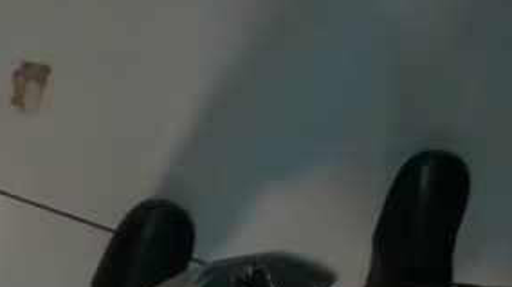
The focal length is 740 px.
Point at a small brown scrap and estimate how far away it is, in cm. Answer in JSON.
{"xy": [29, 83], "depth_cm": 59.6}
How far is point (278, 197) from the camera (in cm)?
63.9
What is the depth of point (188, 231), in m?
0.621
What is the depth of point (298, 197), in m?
0.642
